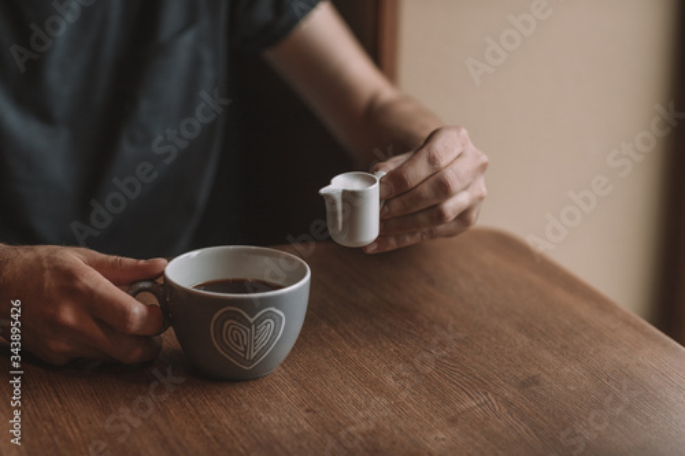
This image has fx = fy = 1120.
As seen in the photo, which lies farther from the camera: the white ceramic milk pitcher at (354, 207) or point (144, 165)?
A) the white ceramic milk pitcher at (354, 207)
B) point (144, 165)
B)

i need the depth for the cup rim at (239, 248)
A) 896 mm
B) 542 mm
A)

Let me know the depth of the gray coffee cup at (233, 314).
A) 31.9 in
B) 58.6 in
A)

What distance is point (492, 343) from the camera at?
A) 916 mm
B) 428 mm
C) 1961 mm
A)

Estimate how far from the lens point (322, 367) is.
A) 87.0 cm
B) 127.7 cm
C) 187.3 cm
A)

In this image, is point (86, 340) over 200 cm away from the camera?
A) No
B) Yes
A)

